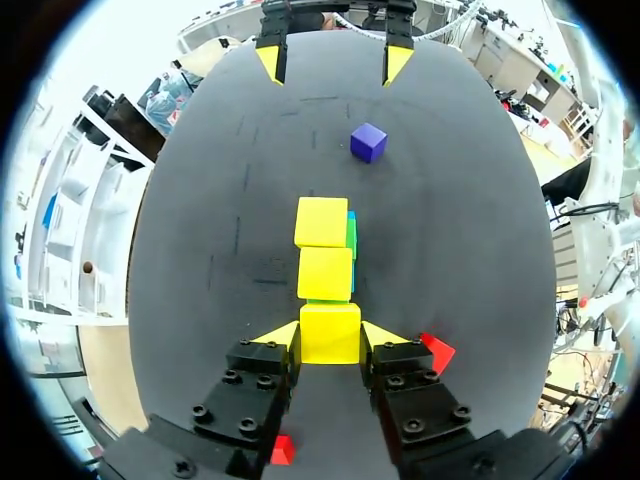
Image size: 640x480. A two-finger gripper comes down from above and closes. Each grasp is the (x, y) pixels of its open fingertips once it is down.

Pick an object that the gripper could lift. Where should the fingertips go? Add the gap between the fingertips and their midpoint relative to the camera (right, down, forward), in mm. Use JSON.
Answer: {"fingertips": [[288, 254], [365, 253]], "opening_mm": 56, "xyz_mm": [-2, 7, 151]}

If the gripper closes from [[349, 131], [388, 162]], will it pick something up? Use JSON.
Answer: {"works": true}

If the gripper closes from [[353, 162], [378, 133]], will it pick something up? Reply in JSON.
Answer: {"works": true}

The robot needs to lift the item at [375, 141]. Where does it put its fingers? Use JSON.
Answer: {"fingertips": [[348, 136], [386, 159]]}

